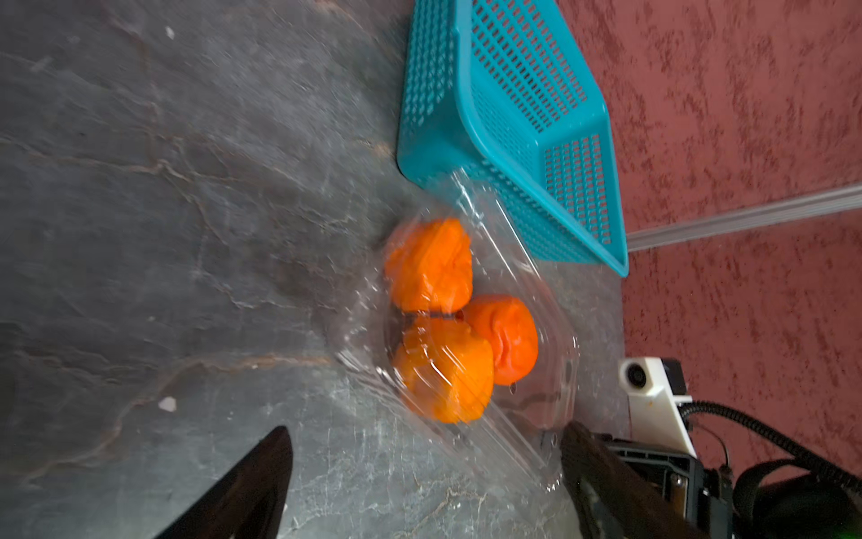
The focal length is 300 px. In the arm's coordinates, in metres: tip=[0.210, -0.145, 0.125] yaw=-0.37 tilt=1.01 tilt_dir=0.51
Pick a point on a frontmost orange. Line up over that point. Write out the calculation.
Frontmost orange: at (444, 358)
Where the gripper would land: (283, 398)
Error right in the picture: about 0.078 m
Error up in the picture: about 0.021 m
Picture right, in the arm's axes = (cos(yaw), sin(yaw)) = (cos(-0.37), sin(-0.37)) = (0.932, -0.362)
Picture up, in the arm's axes = (-sin(yaw), cos(yaw)) = (0.362, 0.932)
Move = error right * picture right + error up * picture up = 0.078 * (0.932, -0.362) + 0.021 * (0.362, 0.932) = (0.080, -0.009) m
New position = tip + move = (0.210, -0.145) + (0.080, -0.009) = (0.290, -0.154) m
Distance to move = sqrt(0.080^2 + (-0.009)^2) = 0.081 m
Lined up before moving (within 0.02 m)? 0.081 >= 0.02, so no
